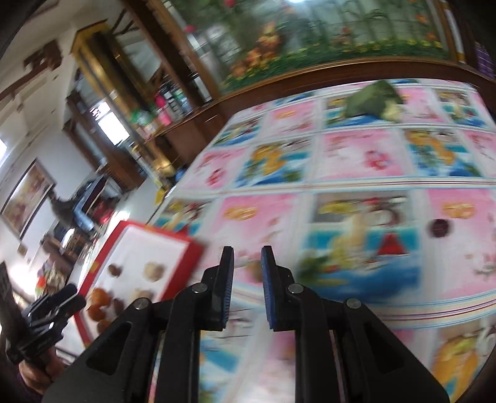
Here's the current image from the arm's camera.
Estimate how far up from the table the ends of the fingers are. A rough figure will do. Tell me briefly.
I'd estimate 0.07 m.
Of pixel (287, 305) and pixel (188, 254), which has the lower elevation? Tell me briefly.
It's pixel (188, 254).
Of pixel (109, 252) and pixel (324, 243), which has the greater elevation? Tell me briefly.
It's pixel (109, 252).
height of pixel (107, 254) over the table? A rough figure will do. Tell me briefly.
Its height is 0.03 m.
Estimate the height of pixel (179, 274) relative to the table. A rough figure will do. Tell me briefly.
It's 0.02 m up.
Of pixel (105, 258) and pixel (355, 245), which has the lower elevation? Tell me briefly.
It's pixel (355, 245).
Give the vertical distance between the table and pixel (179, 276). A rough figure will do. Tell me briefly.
It's 0.02 m up.
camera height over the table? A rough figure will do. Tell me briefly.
The camera is at 0.17 m.
